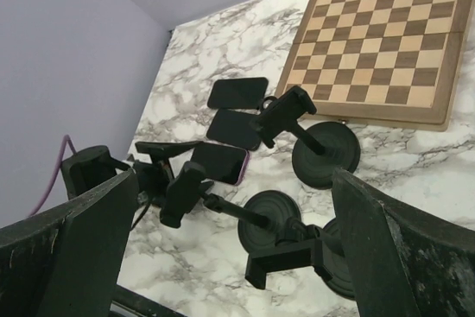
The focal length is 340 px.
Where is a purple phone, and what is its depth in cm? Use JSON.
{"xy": [224, 162], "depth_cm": 66.0}
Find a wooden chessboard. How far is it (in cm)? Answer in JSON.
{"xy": [376, 51], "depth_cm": 54.0}
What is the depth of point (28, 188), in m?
0.74
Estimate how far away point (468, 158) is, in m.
0.43
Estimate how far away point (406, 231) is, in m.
0.08
